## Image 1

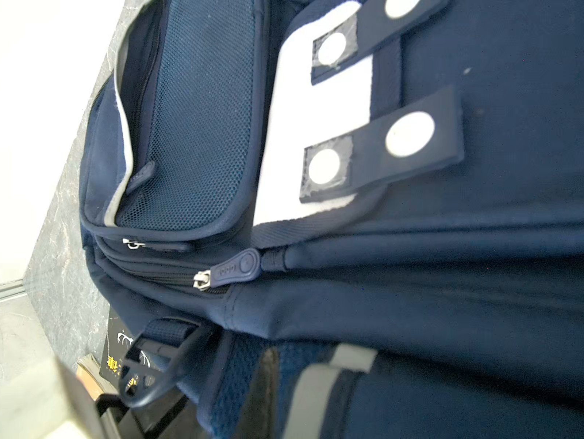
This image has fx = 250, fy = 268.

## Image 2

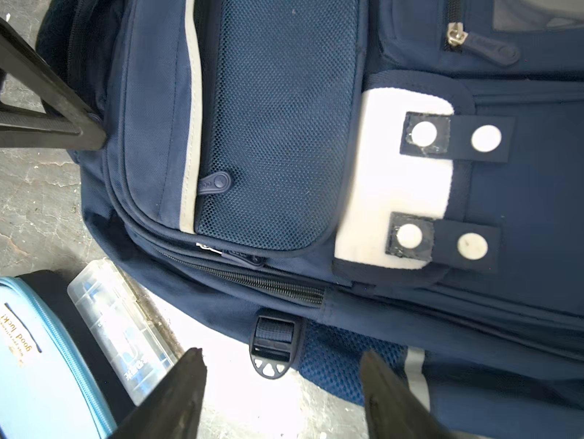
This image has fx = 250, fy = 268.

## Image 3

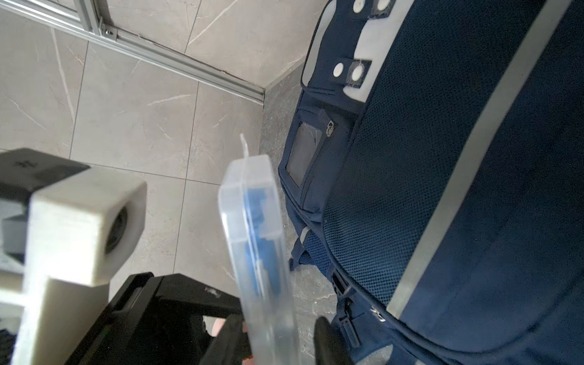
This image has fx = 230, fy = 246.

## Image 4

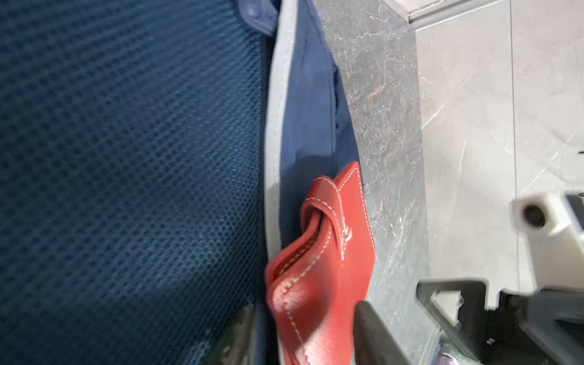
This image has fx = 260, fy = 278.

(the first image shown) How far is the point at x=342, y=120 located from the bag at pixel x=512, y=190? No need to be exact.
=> 7 centimetres
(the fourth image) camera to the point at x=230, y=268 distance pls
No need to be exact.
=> 10 centimetres
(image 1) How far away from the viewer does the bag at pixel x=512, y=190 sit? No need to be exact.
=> 8 centimetres
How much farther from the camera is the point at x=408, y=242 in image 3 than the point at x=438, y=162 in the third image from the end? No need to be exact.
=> 2 centimetres
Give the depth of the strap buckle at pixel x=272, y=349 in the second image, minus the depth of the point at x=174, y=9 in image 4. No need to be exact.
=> 9 centimetres
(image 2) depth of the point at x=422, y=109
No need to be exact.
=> 14 centimetres
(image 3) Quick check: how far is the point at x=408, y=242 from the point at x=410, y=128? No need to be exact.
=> 8 centimetres
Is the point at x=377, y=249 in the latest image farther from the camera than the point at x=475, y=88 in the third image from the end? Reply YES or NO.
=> YES
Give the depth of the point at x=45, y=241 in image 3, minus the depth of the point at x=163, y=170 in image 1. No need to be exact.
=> -11 centimetres
